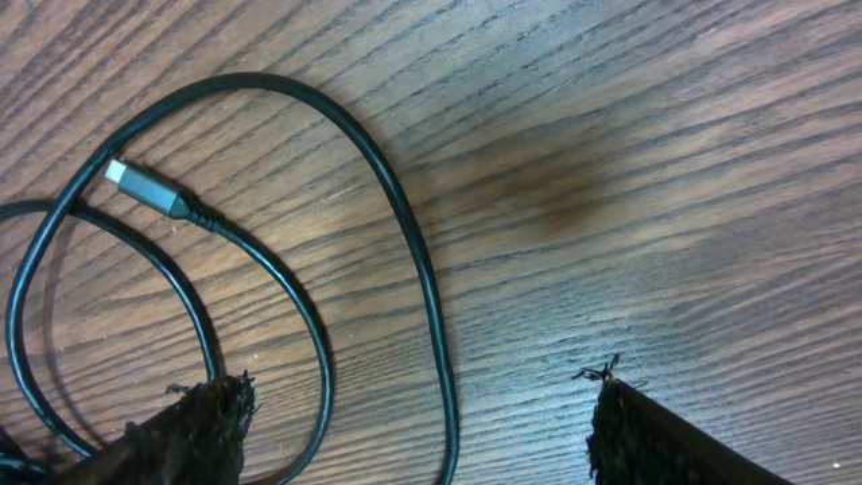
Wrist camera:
(1) Sideways move to line up with the connector at column 154, row 190, please. A rough figure will do. Don't use digits.
Solution: left ten centimetres
(2) How far back from the lens is the connector at column 154, row 190? A rough figure will do. Don't use digits.
Solution: fifteen centimetres
